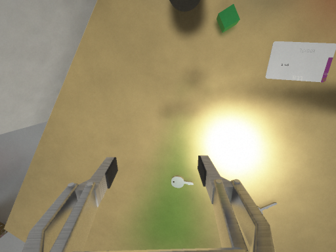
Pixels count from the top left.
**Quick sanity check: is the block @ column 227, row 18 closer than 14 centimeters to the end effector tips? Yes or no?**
No.

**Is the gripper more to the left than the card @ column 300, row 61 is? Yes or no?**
Yes.

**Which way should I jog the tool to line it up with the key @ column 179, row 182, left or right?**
Right.

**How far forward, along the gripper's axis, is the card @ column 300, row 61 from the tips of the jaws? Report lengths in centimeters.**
~11 centimeters.

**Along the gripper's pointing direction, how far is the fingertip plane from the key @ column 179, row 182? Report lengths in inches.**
~5 inches.

